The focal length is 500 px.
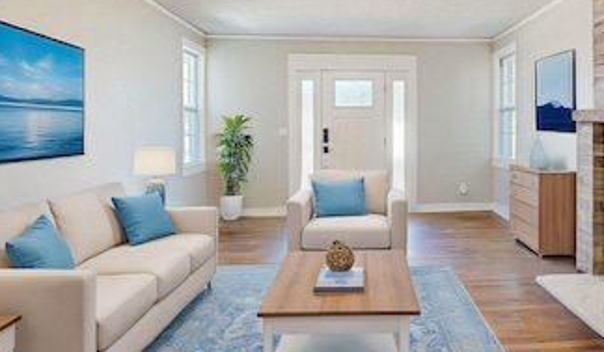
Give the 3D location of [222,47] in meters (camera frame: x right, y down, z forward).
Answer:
(-1.02, -1.77, 6.95)

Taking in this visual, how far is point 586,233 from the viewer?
3697 millimetres

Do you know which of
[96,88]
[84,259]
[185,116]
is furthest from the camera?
[185,116]

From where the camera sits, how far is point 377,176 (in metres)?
4.65

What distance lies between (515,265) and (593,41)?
2028 millimetres

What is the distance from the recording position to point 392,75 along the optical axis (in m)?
6.75

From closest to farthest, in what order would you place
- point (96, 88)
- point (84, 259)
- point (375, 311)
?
point (375, 311), point (84, 259), point (96, 88)

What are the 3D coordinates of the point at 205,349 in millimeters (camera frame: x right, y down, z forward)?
(-504, 960, 3085)

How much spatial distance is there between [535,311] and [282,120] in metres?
4.50

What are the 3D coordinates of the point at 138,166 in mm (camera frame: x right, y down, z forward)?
(-1287, -104, 4437)

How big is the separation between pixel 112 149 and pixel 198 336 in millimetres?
1905

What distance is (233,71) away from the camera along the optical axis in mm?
6949

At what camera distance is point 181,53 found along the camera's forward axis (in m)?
6.03

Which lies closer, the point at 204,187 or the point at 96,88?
the point at 96,88

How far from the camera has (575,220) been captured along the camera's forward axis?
4285mm

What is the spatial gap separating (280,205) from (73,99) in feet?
12.1

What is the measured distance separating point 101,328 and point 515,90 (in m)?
5.17

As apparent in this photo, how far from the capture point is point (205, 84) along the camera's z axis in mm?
6969

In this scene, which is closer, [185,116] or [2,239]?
[2,239]

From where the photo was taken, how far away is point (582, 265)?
376 cm

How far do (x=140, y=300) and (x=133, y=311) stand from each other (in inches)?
3.4

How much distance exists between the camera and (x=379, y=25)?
589cm
